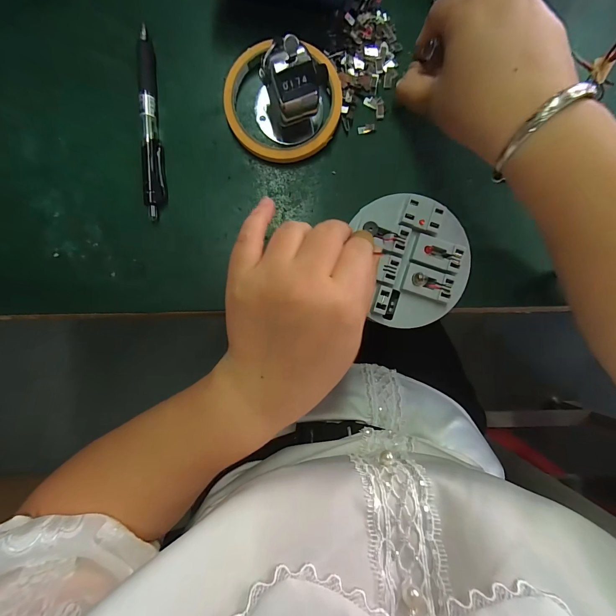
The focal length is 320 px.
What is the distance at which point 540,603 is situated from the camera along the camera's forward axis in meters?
0.14

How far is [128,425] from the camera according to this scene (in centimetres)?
23.5

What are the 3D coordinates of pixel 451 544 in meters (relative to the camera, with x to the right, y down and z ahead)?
(0.078, 0.128, 0.173)

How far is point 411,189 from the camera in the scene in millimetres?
263

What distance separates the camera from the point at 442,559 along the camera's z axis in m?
0.17

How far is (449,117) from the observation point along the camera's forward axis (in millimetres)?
207

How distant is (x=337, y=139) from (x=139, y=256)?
0.18 metres

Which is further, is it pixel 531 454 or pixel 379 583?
pixel 531 454

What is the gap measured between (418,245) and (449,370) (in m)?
0.32

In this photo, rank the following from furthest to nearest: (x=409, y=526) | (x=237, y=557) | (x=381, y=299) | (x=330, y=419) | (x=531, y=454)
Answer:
(x=531, y=454)
(x=330, y=419)
(x=381, y=299)
(x=409, y=526)
(x=237, y=557)

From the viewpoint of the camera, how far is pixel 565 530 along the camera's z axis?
0.18 metres

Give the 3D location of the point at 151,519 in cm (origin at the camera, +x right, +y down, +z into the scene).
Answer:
(-10.3, 13.9, 20.9)

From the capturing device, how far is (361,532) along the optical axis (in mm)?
171

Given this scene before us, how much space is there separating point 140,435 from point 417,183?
0.29 meters

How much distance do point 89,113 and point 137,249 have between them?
0.380ft

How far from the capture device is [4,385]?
1.12m

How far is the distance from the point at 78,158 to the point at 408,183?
26.2 centimetres

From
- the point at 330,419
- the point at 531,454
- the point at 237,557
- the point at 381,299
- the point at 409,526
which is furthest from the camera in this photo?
the point at 531,454

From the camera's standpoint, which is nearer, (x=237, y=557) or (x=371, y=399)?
(x=237, y=557)

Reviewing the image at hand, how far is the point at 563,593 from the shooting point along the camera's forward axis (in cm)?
15.1

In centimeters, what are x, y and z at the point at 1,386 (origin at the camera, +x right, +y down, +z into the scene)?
(-107.2, 27.3, 111.3)

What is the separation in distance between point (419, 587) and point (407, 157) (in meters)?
0.28
